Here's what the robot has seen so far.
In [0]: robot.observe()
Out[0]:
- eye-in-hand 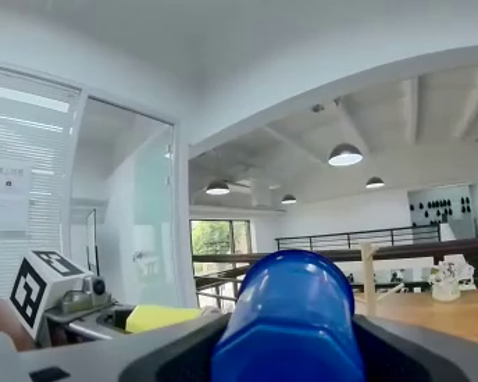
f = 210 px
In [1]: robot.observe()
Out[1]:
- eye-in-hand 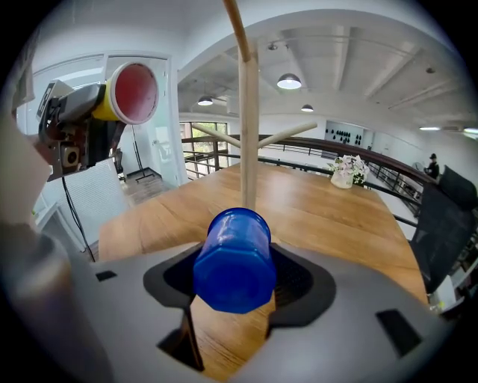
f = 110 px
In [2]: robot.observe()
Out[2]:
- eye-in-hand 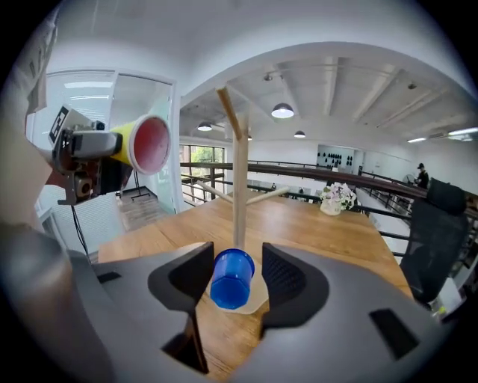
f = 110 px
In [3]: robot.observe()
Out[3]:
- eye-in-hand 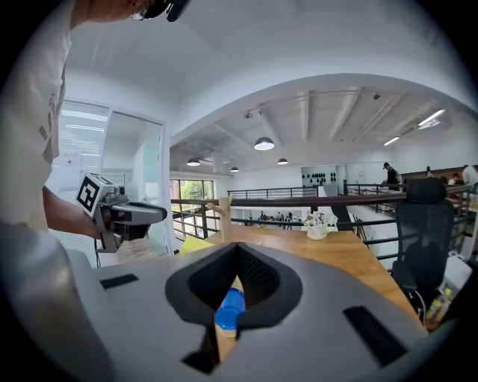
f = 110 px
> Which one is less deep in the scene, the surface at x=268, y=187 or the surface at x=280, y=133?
The surface at x=280, y=133.
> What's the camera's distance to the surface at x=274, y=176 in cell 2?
Approximately 6.47 metres.
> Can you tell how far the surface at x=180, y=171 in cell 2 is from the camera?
Approximately 1.78 metres.
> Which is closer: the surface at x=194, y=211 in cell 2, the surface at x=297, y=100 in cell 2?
The surface at x=194, y=211 in cell 2.
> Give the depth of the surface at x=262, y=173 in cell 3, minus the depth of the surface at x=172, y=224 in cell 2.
6.31 metres.
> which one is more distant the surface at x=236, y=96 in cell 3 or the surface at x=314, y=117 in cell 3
The surface at x=314, y=117 in cell 3.
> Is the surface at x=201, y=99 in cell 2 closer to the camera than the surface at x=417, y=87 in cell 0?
No.
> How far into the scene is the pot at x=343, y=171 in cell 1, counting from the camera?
Approximately 0.44 metres.
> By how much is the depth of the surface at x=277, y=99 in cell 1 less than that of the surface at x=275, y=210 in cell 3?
1.74 metres.
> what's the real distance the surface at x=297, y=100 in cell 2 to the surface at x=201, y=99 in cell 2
Approximately 3.93 metres.
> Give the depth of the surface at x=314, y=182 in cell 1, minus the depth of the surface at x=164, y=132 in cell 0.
-1.74 metres.
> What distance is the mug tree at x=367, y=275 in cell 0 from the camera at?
Approximately 0.33 metres.
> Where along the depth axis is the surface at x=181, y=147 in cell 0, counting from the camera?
Approximately 2.29 metres.
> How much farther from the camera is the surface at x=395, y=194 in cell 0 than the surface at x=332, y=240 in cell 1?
5.18 metres.
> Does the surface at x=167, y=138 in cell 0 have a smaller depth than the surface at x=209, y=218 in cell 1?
No.
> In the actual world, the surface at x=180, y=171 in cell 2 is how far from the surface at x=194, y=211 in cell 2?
Approximately 1.50 metres.
